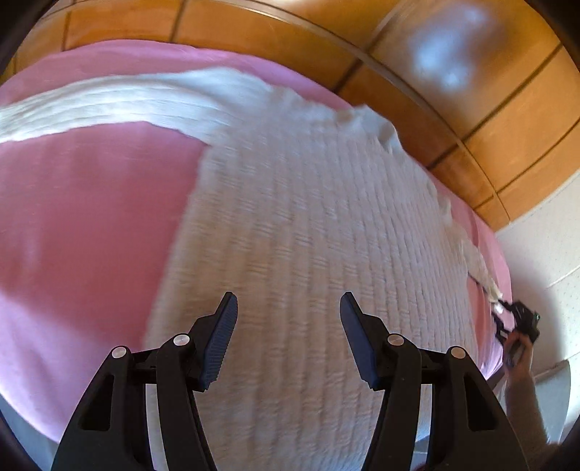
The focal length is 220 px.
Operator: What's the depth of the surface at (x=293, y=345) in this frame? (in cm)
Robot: About 13.6 cm.
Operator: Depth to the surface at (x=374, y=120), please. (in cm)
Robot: About 33.5 cm.
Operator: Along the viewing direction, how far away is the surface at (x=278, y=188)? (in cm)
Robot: About 19.4 cm.
